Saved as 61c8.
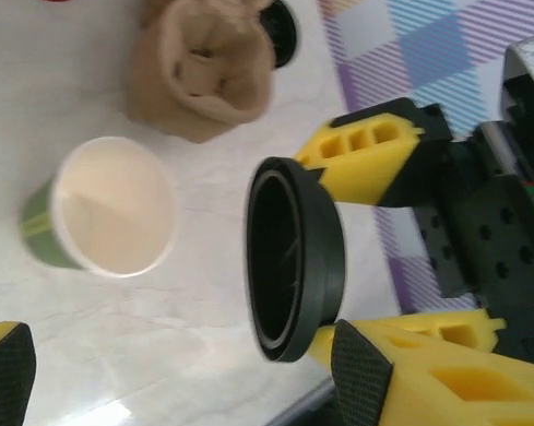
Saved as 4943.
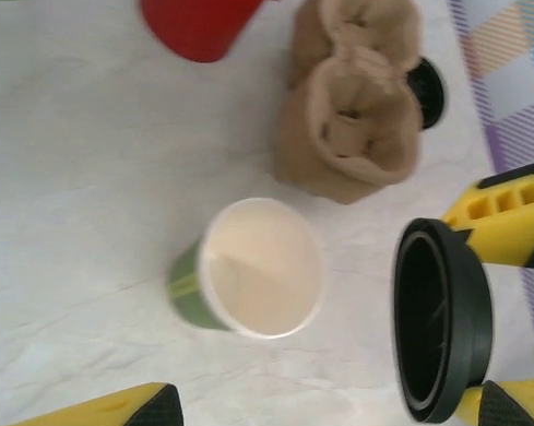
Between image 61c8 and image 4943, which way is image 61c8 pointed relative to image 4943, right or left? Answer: right
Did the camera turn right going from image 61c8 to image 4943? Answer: no
